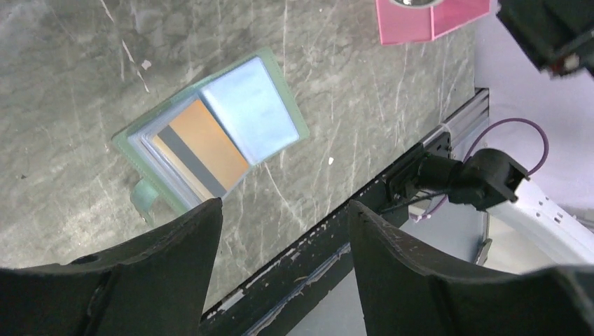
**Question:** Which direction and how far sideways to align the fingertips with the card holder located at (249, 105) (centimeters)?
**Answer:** 3.9 left

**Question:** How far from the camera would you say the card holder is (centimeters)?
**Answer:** 28.6

